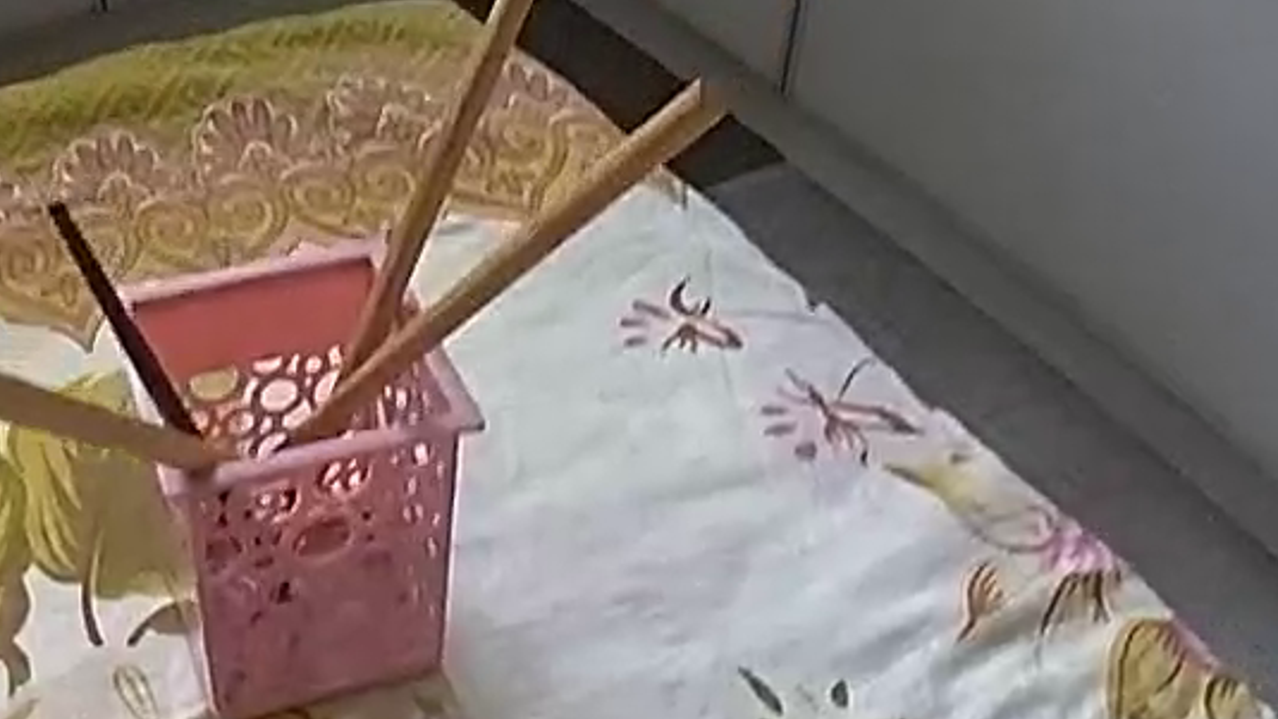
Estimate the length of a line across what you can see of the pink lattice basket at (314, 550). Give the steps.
True span ≈ 11.9 cm
Opposite edges: (285, 259), (371, 685)
Span in pixels = √((371 - 285)² + (685 - 259)²) = 435 px
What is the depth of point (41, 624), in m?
0.42
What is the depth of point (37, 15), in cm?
111.7
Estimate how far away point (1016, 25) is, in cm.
89.0
